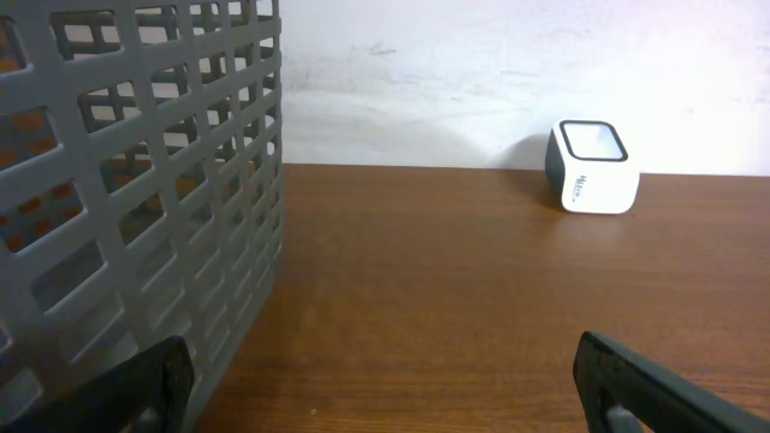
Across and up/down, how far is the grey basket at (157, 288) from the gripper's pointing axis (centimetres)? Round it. 10 centimetres to the left, then 3 centimetres down
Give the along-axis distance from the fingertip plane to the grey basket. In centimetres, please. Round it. approx. 7 centimetres
